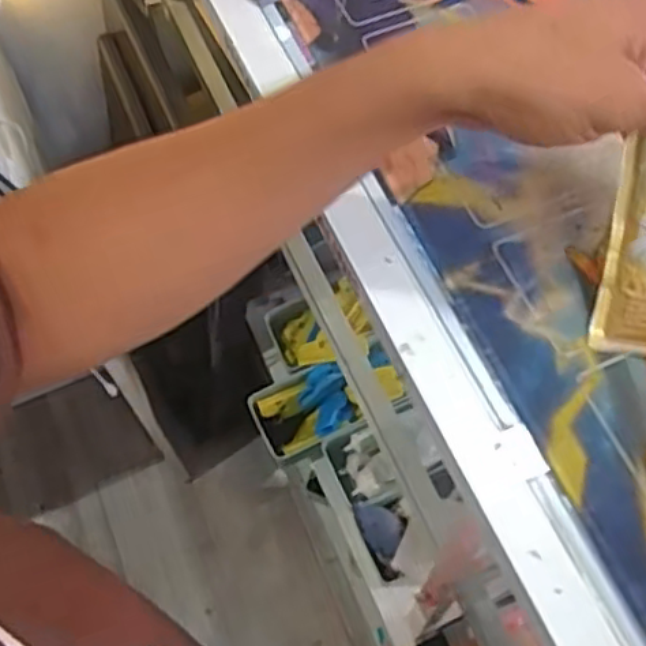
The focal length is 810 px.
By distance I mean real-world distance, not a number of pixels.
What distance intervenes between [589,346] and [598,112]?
126mm

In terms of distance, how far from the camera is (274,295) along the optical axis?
47.30 inches

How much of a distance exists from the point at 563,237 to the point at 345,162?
140 millimetres

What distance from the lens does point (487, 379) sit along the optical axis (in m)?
0.401

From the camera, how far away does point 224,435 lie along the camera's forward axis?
142.3 centimetres

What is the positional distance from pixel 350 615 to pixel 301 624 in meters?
0.082

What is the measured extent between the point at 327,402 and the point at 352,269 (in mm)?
704

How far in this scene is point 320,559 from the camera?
4.437ft

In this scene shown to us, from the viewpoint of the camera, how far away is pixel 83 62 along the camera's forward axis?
112.2cm

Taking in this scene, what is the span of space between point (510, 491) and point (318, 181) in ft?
0.557

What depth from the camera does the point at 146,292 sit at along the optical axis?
0.384m

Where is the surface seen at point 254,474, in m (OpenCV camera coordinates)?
(-0.116, 0.258, 1.413)

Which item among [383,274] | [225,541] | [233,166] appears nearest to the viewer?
[233,166]

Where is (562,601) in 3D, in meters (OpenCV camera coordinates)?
(0.105, 0.121, 0.358)

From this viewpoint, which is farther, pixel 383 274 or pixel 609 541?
pixel 383 274

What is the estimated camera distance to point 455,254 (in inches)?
16.88

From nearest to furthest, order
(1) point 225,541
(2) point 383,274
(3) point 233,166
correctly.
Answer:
1. (3) point 233,166
2. (2) point 383,274
3. (1) point 225,541

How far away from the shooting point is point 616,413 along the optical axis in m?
0.390

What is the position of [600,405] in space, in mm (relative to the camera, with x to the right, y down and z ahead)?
(135, 39, 391)

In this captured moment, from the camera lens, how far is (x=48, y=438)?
1.456 metres

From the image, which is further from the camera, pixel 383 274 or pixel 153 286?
pixel 383 274

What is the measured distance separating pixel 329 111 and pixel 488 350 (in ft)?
0.483
